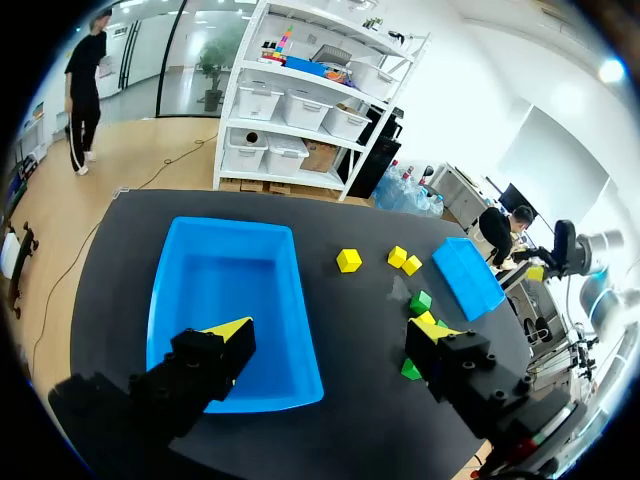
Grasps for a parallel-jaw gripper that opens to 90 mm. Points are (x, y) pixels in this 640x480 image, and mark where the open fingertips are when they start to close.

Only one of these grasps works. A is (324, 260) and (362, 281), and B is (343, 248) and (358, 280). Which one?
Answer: B

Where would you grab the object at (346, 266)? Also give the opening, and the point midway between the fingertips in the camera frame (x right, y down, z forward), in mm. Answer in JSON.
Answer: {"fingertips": [[327, 252], [364, 278]], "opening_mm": 81, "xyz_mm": [29, 38, 379]}

